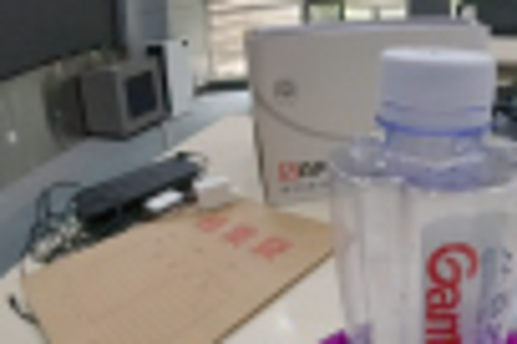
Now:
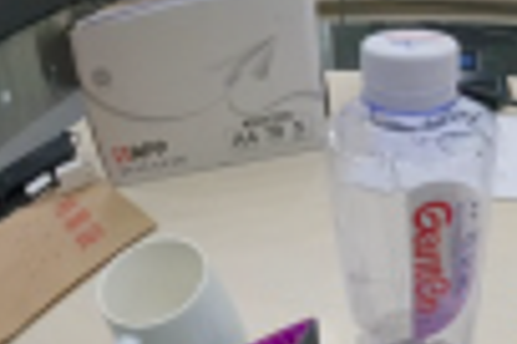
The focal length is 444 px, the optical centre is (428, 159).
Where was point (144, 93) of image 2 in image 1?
[329, 110]
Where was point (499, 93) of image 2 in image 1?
out of view
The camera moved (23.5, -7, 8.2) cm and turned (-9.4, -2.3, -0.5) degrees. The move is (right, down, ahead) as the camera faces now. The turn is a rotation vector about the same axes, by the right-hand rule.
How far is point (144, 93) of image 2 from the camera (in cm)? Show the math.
In image 1: (329, 110)
Lens distortion: too large to triangulate
Estimated depth ≈ 44.1 cm
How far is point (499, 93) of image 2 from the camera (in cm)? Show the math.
In image 1: out of view, so can't triangulate
Estimated depth ≈ 67.3 cm
